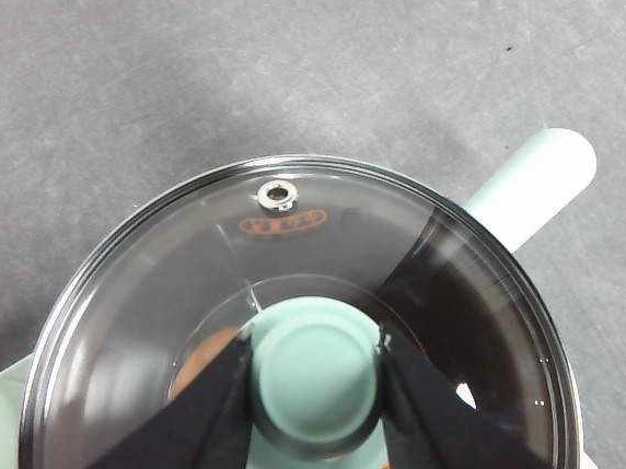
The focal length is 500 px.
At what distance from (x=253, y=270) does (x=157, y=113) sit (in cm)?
22.1

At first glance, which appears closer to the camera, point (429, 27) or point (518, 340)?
point (518, 340)

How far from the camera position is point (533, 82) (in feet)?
1.235

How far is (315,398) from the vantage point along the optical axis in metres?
0.105

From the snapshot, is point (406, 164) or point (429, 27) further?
point (429, 27)

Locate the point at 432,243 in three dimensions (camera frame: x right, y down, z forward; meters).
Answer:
(0.041, 0.003, 0.171)

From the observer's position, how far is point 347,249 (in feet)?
0.577

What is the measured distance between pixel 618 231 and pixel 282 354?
12.18 inches

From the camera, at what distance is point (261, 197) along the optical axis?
169 mm

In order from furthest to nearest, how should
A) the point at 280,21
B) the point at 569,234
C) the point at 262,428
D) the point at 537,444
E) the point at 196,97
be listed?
the point at 280,21, the point at 196,97, the point at 569,234, the point at 537,444, the point at 262,428

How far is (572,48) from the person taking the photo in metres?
0.390

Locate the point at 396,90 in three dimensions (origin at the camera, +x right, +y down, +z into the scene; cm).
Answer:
(6.2, -10.8, 36.8)

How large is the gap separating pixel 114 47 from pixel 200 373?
34.3cm

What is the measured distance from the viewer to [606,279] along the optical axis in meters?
0.320

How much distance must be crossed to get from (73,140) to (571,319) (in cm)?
34.4

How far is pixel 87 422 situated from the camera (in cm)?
14.8

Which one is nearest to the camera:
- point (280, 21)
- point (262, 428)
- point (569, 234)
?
point (262, 428)

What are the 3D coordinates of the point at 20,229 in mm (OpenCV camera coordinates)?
(-184, -4, 315)

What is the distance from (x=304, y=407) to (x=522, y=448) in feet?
0.147

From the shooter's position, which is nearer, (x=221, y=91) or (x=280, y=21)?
(x=221, y=91)

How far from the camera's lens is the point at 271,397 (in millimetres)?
105

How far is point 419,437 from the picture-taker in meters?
0.082
